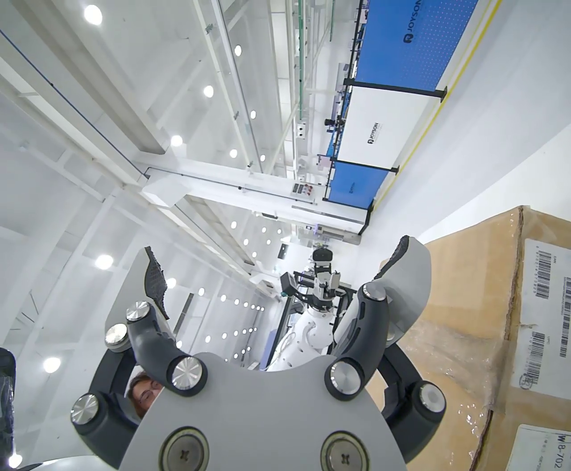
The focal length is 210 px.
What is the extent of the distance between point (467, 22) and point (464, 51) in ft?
0.906

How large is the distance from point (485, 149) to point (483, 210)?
160.6cm

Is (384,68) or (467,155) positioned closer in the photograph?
(467,155)

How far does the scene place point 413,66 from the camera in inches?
87.45

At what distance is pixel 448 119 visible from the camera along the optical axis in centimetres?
212.3

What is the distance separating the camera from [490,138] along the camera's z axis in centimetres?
135.0

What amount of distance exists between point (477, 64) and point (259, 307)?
726.3 centimetres

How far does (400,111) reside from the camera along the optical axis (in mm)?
2712

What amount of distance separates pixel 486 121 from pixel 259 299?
23.062 feet

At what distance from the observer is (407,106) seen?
8.617 feet

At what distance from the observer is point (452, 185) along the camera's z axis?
69.06 inches

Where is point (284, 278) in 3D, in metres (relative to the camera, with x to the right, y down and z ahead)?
(0.039, 0.144, 0.637)

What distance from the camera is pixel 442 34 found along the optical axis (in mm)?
1878

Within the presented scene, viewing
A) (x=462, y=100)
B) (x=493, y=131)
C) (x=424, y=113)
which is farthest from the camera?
(x=424, y=113)

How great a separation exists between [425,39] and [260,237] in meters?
5.701

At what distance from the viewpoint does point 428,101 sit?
2.473 metres

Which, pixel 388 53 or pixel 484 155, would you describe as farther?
pixel 388 53

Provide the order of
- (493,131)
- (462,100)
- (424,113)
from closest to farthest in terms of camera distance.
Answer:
(493,131)
(462,100)
(424,113)

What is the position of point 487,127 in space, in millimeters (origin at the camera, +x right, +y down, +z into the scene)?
(1600, -756, 1409)

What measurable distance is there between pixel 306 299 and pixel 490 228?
0.446 m

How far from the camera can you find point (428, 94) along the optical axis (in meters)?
2.388

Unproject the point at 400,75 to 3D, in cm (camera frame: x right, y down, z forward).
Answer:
(153.1, -181.7, 234.9)

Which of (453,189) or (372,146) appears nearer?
(453,189)
